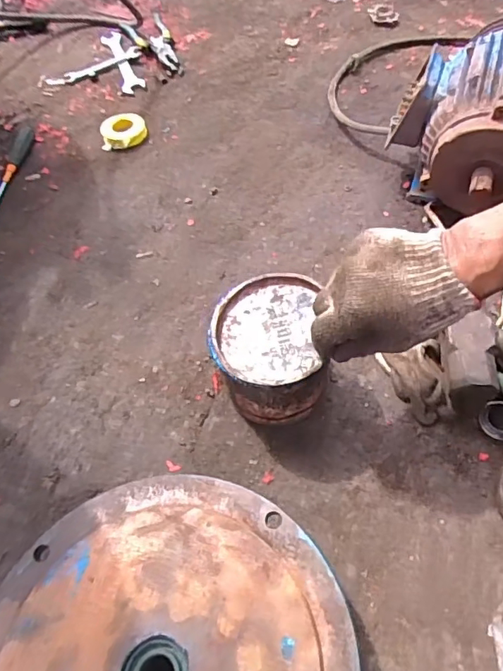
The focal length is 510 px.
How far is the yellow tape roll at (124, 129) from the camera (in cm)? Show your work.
Opposite edges: (99, 131), (148, 131)
Actual size ≈ 8.0 cm
Apparent size = 148 − 99 = 49 px
Depth = focal length × actual size / apparent size = 510 × 8.0 / 49 = 83.3 cm
